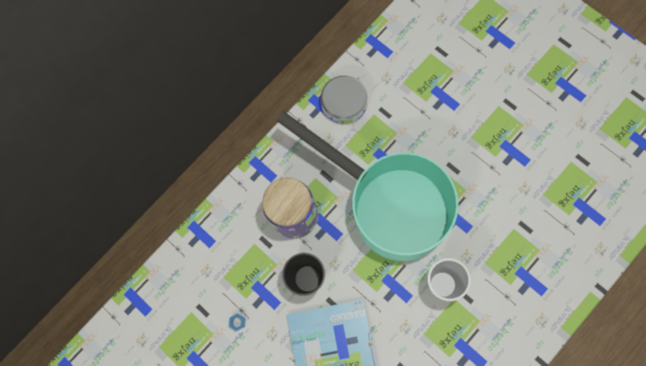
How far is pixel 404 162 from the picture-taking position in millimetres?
1097

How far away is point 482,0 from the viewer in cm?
121.4

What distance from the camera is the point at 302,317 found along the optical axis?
1082 millimetres

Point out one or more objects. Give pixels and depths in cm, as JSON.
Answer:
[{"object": "pot", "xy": [394, 198], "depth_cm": 112.8}, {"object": "cup", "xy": [449, 279], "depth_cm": 108.8}, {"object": "jar", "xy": [290, 207], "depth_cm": 101.4}]

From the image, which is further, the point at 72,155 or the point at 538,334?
the point at 72,155

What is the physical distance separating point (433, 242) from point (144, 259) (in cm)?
98.7

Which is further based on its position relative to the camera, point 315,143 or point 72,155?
point 72,155

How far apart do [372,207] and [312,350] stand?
0.265 m

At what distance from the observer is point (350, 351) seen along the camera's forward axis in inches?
41.86

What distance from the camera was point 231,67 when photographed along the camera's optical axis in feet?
5.369

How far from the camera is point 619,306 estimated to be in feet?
5.505

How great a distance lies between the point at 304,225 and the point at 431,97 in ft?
1.144

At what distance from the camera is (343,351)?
106.4 centimetres

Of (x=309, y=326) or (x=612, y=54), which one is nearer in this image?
(x=309, y=326)

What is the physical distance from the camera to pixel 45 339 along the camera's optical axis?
1762 mm

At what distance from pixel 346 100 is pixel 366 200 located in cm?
18.3

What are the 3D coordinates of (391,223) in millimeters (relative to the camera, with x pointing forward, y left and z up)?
(1118, -121, -70)

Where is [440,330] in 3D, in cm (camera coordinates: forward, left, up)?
(107.2, -19.8, -24.8)
